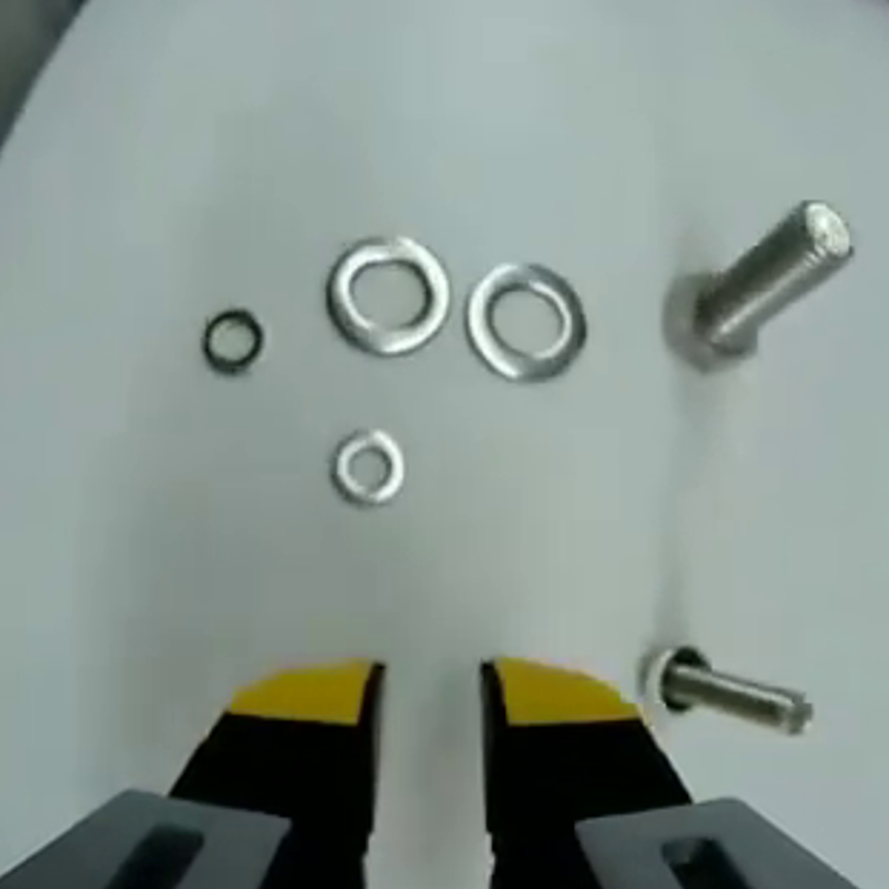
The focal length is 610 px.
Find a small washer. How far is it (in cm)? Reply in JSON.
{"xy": [370, 464], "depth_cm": 15.7}
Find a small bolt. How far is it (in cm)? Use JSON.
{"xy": [724, 693], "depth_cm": 11.4}
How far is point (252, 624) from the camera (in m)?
0.14
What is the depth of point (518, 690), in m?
0.09
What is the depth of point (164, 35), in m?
0.20
